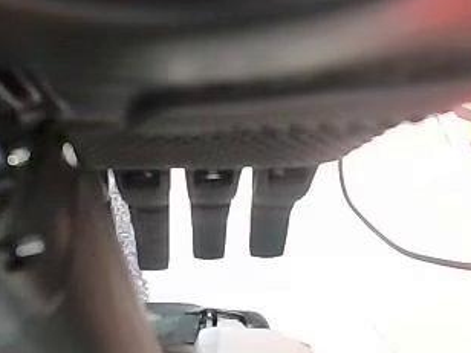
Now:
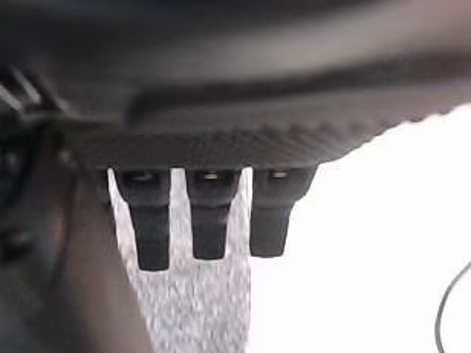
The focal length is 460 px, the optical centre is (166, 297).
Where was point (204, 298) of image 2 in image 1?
hidden
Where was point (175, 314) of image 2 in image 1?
hidden
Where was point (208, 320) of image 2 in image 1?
hidden
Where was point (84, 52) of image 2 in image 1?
on the gripper
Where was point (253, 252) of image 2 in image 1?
on the gripper
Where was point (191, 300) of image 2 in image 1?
hidden
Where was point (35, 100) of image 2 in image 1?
on the gripper
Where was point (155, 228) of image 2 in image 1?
on the gripper
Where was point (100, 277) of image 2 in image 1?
on the gripper
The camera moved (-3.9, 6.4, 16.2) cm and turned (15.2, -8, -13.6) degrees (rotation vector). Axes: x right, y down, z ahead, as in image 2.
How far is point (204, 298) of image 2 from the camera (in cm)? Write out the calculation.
Same point in image 1: hidden, so can't triangulate
Estimated depth ≈ 56.6 cm
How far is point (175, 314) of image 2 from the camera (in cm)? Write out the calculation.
Same point in image 1: hidden, so can't triangulate
Estimated depth ≈ 56.2 cm
